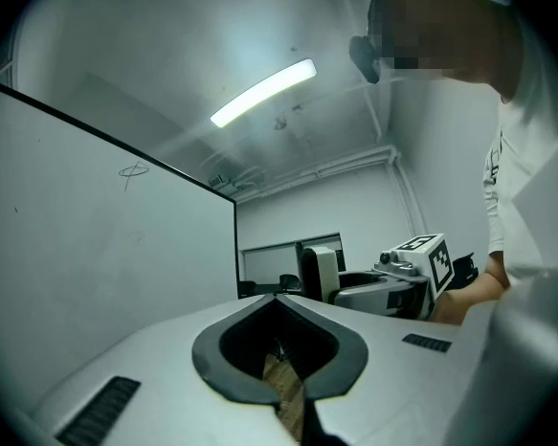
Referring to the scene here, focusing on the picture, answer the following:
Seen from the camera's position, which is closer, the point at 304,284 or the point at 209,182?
the point at 304,284

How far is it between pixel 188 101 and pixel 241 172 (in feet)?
5.216

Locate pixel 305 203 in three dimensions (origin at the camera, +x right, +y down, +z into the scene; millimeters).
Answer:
(507, -371, 2691)

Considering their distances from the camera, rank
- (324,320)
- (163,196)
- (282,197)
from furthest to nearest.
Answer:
(282,197), (163,196), (324,320)

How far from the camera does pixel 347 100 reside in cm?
157.8

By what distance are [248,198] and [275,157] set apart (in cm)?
100.8

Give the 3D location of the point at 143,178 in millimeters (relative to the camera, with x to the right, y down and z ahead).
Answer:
(-409, -135, 325)

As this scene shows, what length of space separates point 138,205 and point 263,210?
9.026 feet

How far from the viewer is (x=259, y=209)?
10.140ft

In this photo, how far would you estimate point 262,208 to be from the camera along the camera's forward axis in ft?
10.045

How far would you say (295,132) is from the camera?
2081 millimetres

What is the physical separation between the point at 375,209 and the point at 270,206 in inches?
77.87

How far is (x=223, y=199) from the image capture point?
67.4cm

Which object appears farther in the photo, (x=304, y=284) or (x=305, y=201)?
(x=305, y=201)

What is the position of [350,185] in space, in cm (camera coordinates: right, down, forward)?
(128.4, -67.3, 240.0)

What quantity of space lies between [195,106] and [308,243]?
3018 mm

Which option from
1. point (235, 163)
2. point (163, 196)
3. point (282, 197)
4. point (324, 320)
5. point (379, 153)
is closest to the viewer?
point (324, 320)

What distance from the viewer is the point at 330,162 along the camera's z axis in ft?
7.588

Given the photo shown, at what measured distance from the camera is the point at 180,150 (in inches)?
80.28

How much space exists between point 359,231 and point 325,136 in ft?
5.447

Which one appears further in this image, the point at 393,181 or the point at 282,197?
the point at 282,197

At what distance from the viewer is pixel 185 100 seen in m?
1.560

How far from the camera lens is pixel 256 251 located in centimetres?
300.8
